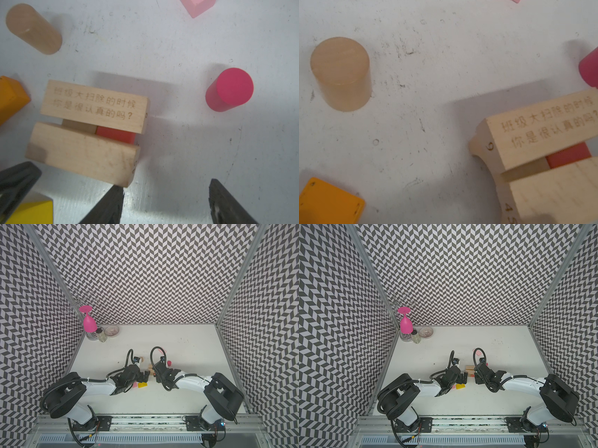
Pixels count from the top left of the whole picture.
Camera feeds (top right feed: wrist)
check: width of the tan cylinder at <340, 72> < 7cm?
yes
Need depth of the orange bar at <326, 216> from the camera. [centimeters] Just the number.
10.7
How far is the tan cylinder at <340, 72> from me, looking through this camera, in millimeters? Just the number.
120
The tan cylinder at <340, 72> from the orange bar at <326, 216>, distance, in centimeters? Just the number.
6.4
